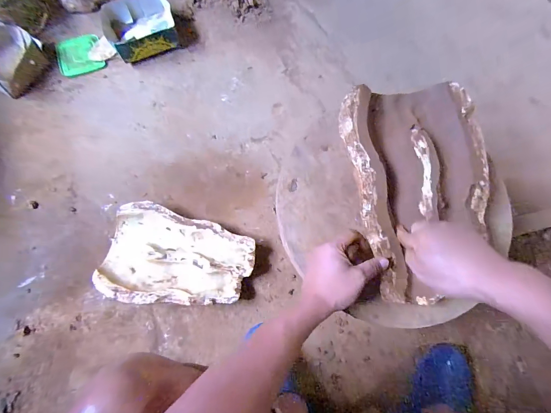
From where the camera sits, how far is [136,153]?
0.813 meters

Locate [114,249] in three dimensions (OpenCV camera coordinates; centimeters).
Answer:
(-39.4, 10.6, 69.7)

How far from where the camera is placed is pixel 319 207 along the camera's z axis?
48.3cm

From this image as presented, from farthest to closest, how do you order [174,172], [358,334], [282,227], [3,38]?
[3,38], [174,172], [358,334], [282,227]

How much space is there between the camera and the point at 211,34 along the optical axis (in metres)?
0.913

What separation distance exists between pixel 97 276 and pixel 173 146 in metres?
0.390

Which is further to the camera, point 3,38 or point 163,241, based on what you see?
point 3,38

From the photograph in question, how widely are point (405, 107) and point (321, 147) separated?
16.2 centimetres

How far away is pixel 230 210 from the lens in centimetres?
76.3

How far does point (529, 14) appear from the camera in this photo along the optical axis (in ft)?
2.900

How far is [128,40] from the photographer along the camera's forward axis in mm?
806

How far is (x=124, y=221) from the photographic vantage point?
70.1 cm

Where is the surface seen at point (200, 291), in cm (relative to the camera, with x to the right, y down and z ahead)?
(-17.4, 19.7, 66.0)

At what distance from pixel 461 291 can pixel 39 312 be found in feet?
2.935

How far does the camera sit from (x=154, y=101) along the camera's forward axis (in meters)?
0.849

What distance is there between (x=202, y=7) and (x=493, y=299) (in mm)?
1082

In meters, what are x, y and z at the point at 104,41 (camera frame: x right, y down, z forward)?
(-0.531, -0.512, 0.883)

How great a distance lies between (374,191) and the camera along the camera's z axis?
431 millimetres

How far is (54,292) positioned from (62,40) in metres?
0.757

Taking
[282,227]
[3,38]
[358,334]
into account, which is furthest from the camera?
[3,38]

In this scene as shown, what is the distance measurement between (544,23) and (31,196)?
159.2 centimetres

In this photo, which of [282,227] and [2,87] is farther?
[2,87]

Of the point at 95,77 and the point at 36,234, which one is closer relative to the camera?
the point at 36,234
